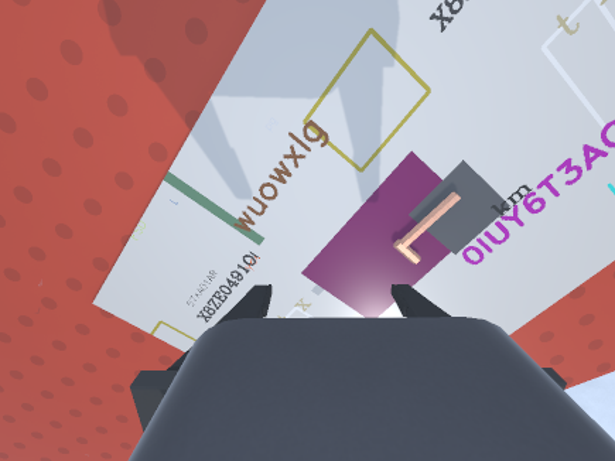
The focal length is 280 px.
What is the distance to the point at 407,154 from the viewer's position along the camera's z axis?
0.454ft

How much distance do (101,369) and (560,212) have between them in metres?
0.309

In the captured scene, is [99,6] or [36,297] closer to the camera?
[99,6]

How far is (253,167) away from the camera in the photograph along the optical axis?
5.63 inches

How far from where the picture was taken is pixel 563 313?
172 millimetres

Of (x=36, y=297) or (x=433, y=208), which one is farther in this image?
(x=36, y=297)

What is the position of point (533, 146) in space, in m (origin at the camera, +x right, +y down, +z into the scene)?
(0.110, -0.041, 0.135)

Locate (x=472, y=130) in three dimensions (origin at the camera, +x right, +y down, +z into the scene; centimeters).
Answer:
(7.9, -4.7, 13.3)

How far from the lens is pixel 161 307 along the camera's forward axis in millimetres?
177

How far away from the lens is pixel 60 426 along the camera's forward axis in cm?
22.6

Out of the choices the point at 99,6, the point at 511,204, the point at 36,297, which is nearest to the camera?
the point at 99,6

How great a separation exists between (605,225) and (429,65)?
0.432 feet

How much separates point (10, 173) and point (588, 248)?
31.5 centimetres

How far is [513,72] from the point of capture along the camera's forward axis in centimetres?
12.4

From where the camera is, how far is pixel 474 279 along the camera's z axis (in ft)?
0.535

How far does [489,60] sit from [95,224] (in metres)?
0.213

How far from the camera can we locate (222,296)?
0.566ft

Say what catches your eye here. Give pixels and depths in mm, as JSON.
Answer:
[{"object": "hex key", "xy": [422, 226], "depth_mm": 147}]
